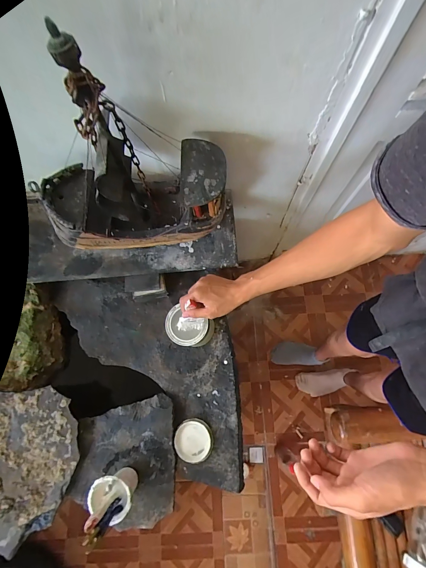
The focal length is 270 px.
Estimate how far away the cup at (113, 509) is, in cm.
62.8
